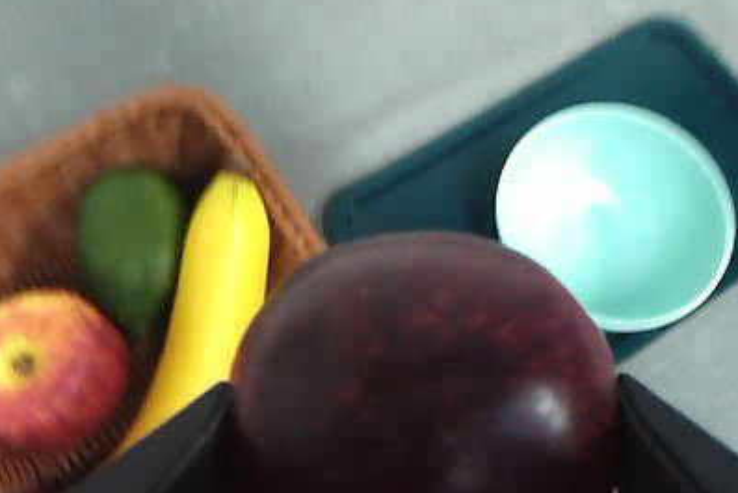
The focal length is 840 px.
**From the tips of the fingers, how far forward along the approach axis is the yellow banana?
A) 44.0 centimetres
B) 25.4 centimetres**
B

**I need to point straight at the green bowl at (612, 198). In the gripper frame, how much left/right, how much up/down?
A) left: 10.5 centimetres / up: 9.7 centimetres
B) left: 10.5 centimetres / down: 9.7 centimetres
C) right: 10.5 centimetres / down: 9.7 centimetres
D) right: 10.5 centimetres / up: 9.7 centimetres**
C

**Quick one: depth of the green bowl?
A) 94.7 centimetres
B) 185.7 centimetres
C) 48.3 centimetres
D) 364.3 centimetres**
C

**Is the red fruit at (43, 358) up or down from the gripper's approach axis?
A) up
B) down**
B

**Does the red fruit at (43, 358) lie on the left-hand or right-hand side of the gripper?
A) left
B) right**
A

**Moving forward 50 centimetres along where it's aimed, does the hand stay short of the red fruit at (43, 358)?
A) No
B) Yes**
A

